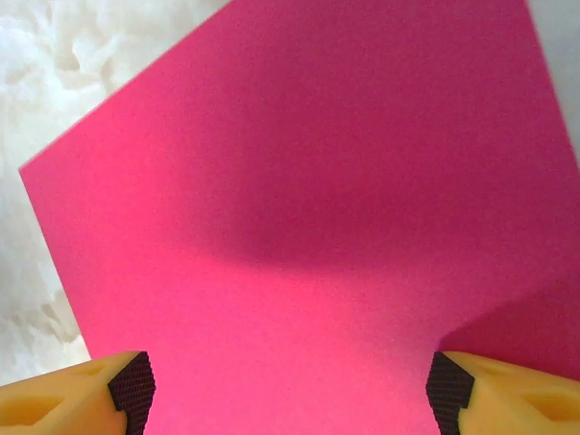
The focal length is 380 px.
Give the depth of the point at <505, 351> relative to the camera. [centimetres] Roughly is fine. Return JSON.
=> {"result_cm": 8}
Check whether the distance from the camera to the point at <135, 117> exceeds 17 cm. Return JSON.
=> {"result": false}
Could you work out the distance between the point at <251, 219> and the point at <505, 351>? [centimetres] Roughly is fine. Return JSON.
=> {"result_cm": 7}
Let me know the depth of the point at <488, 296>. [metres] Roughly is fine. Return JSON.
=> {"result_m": 0.08}
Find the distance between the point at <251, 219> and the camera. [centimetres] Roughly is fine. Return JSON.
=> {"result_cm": 11}
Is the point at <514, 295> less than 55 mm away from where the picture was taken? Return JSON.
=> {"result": false}
